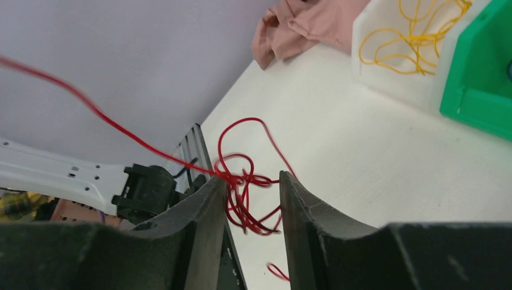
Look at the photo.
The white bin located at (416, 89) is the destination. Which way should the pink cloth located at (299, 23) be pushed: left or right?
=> right
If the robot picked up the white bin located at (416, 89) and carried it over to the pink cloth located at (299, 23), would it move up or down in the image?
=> up
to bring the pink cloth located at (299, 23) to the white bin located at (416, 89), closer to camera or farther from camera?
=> closer
